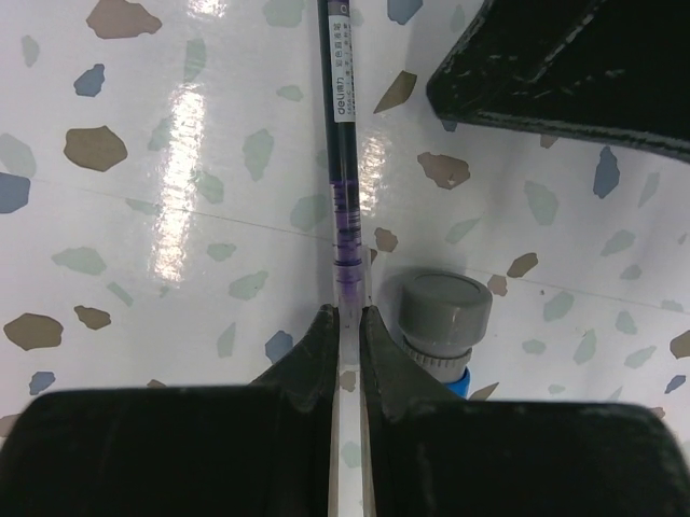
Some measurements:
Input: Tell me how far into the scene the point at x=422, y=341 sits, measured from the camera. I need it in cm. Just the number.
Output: 14.6
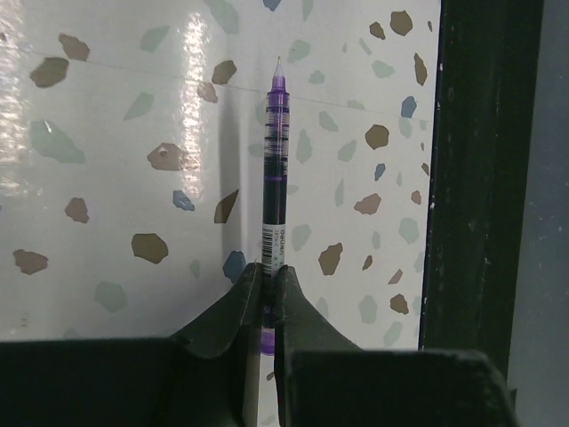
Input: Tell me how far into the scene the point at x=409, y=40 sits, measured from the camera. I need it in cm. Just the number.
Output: 21.3
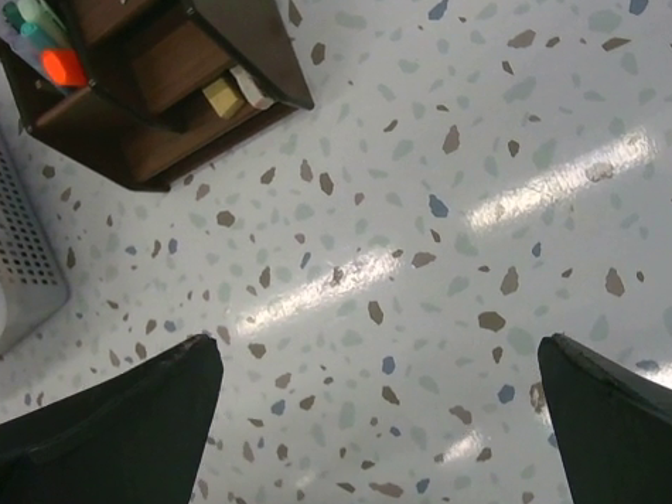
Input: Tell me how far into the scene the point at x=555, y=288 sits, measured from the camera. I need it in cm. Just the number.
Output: 40.3
